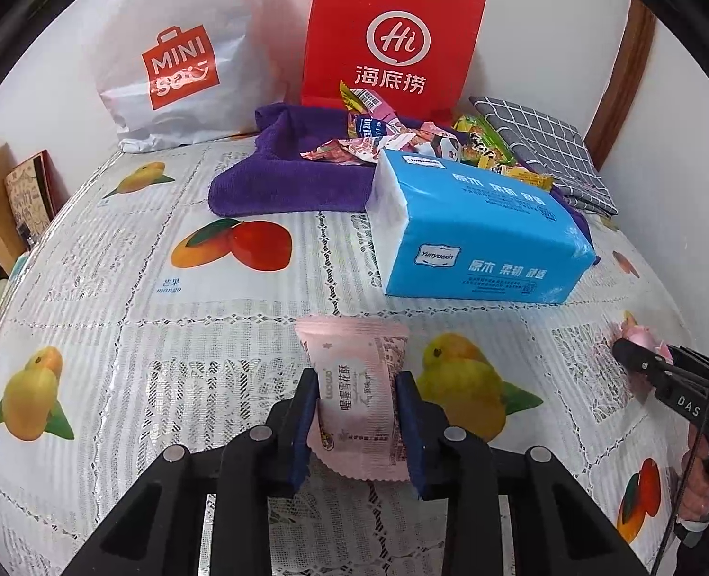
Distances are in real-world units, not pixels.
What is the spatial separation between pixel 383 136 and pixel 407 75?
195 millimetres

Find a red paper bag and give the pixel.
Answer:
(390, 48)

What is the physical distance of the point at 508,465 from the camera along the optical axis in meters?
0.063

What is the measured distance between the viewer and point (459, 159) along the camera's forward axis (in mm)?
241

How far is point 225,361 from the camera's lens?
0.125 meters

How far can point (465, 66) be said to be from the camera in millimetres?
305

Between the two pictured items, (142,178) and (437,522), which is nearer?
(437,522)

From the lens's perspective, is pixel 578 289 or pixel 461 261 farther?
pixel 578 289

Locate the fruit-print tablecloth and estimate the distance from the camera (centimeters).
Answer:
[219, 355], 12.6 centimeters

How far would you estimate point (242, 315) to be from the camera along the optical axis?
14.3 centimetres

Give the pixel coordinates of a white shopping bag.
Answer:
(172,71)

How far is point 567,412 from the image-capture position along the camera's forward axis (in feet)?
0.416

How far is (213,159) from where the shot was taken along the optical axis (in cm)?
26.6

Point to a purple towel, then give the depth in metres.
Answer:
(286, 185), 0.197 metres

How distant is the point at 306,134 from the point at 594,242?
412mm

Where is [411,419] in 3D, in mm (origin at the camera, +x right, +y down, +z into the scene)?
(18, 41, 84)

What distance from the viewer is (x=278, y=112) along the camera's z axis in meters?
0.306

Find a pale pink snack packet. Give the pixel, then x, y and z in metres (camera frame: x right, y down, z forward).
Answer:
[352,341], at (-0.001, 0.023, 0.123)

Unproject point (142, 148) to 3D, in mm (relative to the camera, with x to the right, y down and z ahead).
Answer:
(-281, -192, 279)

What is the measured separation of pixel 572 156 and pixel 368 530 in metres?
0.694

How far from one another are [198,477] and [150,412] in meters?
0.063

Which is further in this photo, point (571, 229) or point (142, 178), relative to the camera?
point (142, 178)

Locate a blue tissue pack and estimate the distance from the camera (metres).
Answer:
[480, 232], 0.141 metres
